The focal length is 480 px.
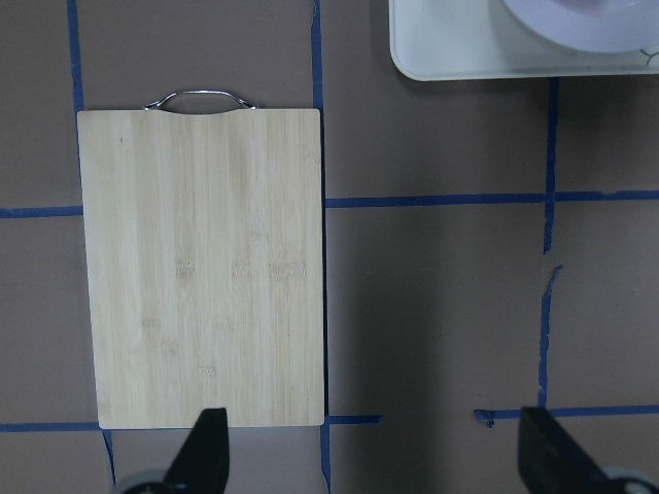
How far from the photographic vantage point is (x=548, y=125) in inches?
18.60

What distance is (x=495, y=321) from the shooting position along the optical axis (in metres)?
0.498

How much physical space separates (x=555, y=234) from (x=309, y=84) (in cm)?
28.6

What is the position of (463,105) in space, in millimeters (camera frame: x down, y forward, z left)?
(-137, 470, -123)

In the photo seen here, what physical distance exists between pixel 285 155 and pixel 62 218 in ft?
0.762

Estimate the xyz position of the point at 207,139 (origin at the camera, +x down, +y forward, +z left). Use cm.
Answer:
(-10.3, 46.6, 12.6)

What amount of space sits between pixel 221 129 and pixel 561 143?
333 millimetres

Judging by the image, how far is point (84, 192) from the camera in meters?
0.472

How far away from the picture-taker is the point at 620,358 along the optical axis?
505mm

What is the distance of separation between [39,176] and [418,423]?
18.25 inches

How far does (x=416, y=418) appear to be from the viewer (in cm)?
51.5

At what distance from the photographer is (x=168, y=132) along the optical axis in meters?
0.466

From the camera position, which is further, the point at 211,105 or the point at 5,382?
the point at 5,382

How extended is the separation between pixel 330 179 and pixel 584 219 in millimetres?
258

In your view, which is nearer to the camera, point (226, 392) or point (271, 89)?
point (271, 89)

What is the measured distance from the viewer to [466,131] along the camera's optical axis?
1.555 feet

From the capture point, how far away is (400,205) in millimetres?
483

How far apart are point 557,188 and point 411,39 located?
0.205 meters

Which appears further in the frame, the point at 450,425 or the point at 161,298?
the point at 450,425

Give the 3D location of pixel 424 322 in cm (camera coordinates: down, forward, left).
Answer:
(8.0, 49.9, -9.0)

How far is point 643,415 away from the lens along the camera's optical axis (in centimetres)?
51.5
